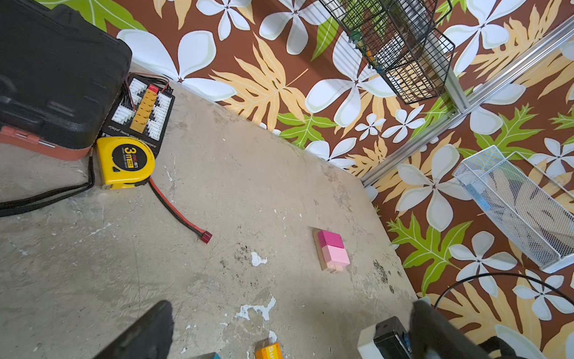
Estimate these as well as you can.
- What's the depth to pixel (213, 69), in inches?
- Approximately 20.2 inches.
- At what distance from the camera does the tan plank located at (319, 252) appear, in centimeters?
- Roughly 47.3 centimeters from the viewpoint.
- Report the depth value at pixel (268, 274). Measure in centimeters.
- Approximately 36.6 centimeters.
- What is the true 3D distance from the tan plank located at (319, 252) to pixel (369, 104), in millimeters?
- My estimate is 432 millimeters.
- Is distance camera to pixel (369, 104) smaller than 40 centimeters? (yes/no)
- no
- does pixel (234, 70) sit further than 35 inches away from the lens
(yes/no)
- no
